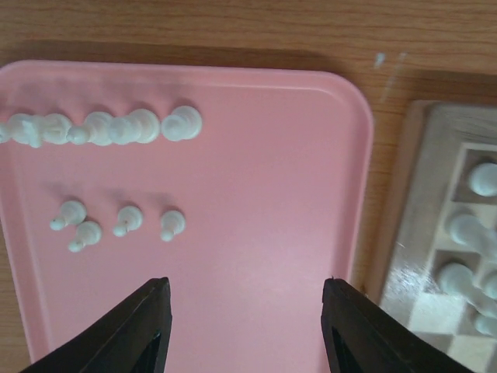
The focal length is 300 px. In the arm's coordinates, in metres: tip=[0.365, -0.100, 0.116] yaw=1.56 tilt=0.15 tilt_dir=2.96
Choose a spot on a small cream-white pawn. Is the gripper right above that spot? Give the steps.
Small cream-white pawn: at (130, 215)
Where the gripper would land: (243, 198)
Offset right in the image ~ -0.071 m
Offset up in the image ~ -0.010 m
Image right, in the arm's axes = (cos(yaw), sin(yaw)) = (cos(1.56), sin(1.56)) = (0.011, 1.000)
Image up, in the arm's axes = (-sin(yaw), cos(yaw)) = (-1.000, 0.011)
Move = offset right * image right + offset up * image up = -0.071 * (0.011, 1.000) + (-0.010) * (-1.000, 0.011) = (0.009, -0.071) m
New position = tip + move = (0.365, -0.100) + (0.009, -0.071) = (0.374, -0.171) m
Length of the move = sqrt(0.009**2 + (-0.071)**2) = 0.072 m
Lined up (within 0.02 m)? 0.072 >= 0.02, so no
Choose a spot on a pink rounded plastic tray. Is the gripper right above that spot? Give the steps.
Pink rounded plastic tray: at (266, 186)
Where the gripper would land: (243, 198)
Offset right in the image ~ 0.014 m
Offset up in the image ~ 0.007 m
Image right, in the arm's axes = (cos(yaw), sin(yaw)) = (cos(1.56), sin(1.56)) = (0.011, 1.000)
Image up, in the arm's axes = (-sin(yaw), cos(yaw)) = (-1.000, 0.011)
Move = offset right * image right + offset up * image up = 0.014 * (0.011, 1.000) + 0.007 * (-1.000, 0.011) = (-0.007, 0.014) m
New position = tip + move = (0.365, -0.100) + (-0.007, 0.014) = (0.358, -0.086) m
Length of the move = sqrt((-0.007)**2 + 0.014**2) = 0.016 m
Lined up (within 0.02 m)? 0.016 < 0.02, so yes
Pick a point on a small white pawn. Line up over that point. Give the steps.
Small white pawn: at (173, 221)
Where the gripper would land: (243, 198)
Offset right in the image ~ -0.044 m
Offset up in the image ~ -0.013 m
Image right, in the arm's axes = (cos(yaw), sin(yaw)) = (cos(1.56), sin(1.56)) = (0.011, 1.000)
Image up, in the arm's axes = (-sin(yaw), cos(yaw)) = (-1.000, 0.011)
Move = offset right * image right + offset up * image up = -0.044 * (0.011, 1.000) + (-0.013) * (-1.000, 0.011) = (0.013, -0.044) m
New position = tip + move = (0.365, -0.100) + (0.013, -0.044) = (0.378, -0.144) m
Length of the move = sqrt(0.013**2 + (-0.044)**2) = 0.046 m
Lined up to begin with (within 0.02 m)? 0.046 >= 0.02, so no
